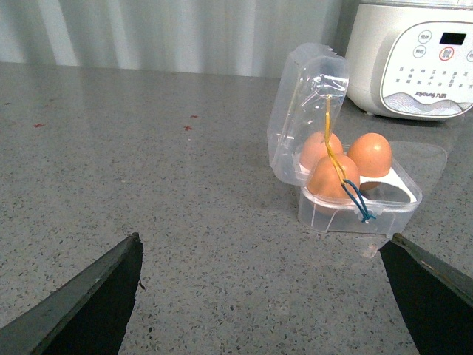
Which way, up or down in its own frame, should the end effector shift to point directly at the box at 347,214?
down
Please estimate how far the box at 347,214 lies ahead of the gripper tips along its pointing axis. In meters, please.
0.115 metres
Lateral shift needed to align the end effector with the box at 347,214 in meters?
0.082 metres right
